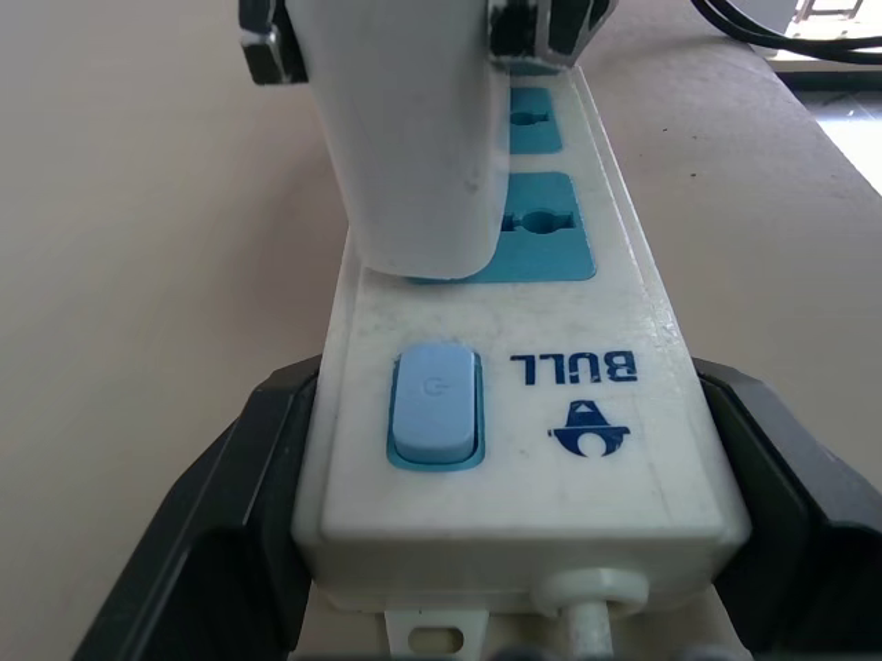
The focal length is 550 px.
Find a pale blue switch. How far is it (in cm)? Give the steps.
Location: (433, 406)
Edges: (393, 404), (474, 404)
Size in the image = 474 − 393 = 81 px
Real size ≈ 1.1 cm
Distance from the camera = focal length × real size / size in the image = 550 × 1.1 / 81 = 7.5 cm
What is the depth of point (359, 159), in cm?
7.2
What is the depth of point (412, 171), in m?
0.072
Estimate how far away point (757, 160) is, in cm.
16.8
